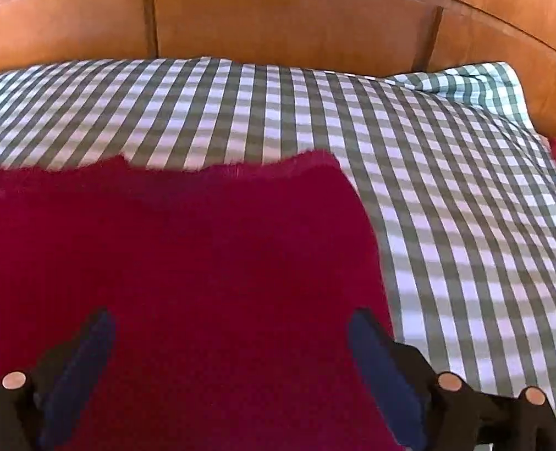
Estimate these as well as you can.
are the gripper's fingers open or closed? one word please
open
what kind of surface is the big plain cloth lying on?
it's lying on a checked sheet.
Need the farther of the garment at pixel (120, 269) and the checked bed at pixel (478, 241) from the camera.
checked bed
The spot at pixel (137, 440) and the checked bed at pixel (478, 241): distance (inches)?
11.2
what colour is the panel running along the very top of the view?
the panel is brown.
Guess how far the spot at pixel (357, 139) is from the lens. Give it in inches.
12.6
